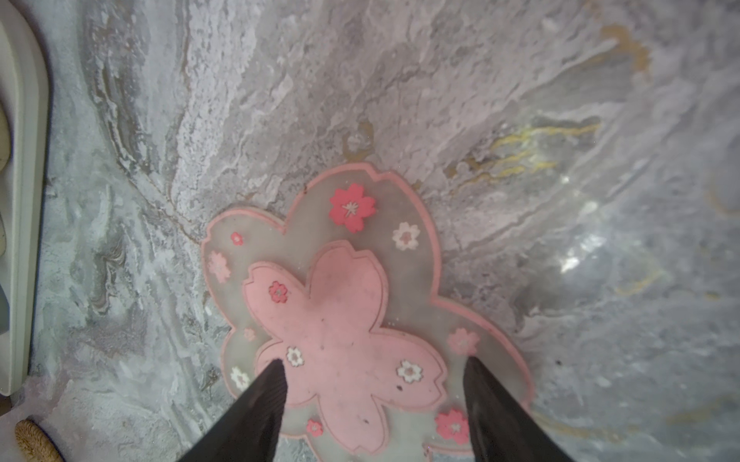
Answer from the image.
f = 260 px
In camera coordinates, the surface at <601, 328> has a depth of 8.0 cm.
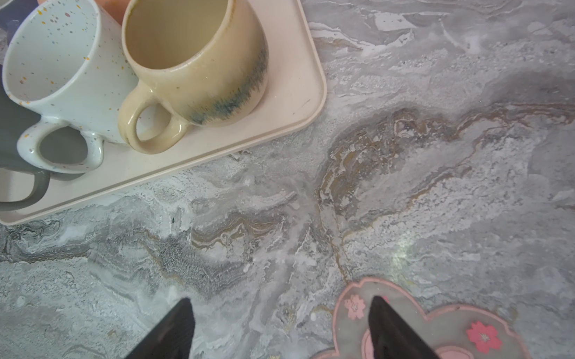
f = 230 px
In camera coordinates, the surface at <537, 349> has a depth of 15.4 cm.
